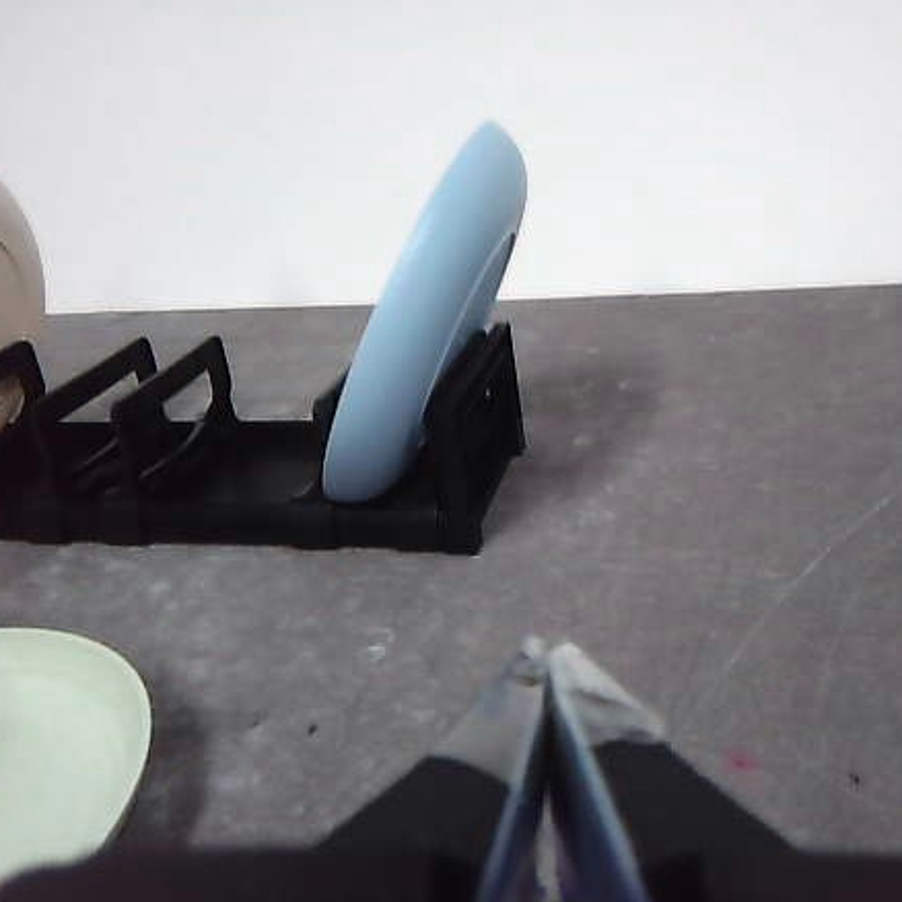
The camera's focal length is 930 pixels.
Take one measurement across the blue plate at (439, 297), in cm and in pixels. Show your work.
True span ≈ 17.9 cm
Edge pixels: (342, 501), (514, 143)
Span in pixels = √((514 - 342)² + (501 - 143)²) = 397 px
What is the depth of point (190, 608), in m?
0.432
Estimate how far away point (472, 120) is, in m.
0.738
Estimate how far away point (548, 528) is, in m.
0.465
